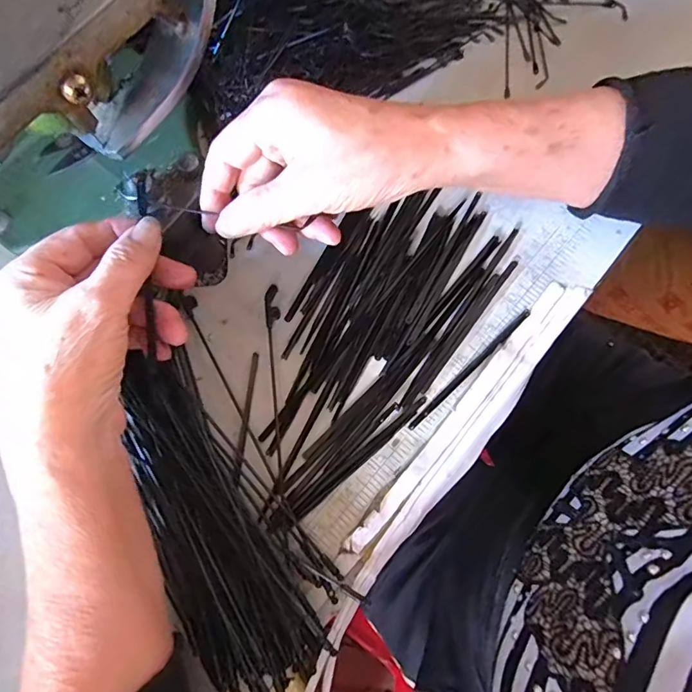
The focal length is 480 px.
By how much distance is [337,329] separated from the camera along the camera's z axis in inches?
11.39

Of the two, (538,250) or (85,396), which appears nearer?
(85,396)

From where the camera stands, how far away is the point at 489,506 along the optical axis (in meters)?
0.377

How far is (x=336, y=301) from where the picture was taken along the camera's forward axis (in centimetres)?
29.2

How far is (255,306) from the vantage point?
0.966 ft

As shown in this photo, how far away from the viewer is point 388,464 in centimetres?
26.9

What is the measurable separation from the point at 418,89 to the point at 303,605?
32.9cm

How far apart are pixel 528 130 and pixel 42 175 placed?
283mm

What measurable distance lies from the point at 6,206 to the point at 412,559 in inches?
15.32

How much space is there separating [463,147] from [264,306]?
0.473ft

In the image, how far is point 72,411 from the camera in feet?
0.613

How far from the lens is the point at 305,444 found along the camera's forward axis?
0.272 metres

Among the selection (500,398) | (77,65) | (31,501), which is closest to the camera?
(77,65)

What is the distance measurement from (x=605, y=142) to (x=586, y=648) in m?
0.234

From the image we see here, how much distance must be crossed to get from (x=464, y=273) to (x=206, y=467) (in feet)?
0.622

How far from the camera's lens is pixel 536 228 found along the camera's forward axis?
0.300 metres

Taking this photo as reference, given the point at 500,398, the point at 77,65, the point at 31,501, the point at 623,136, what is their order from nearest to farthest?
the point at 77,65 < the point at 31,501 < the point at 623,136 < the point at 500,398

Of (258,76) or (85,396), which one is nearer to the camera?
(85,396)

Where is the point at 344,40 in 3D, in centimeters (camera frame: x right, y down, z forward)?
(-0.1, -20.3, 31.6)

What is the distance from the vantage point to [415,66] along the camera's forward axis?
0.327 m

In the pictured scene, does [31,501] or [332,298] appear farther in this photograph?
[332,298]

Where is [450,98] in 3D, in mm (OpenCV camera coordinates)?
(71, -169, 324)

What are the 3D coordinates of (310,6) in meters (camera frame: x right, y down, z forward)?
(-0.023, -0.219, 0.307)
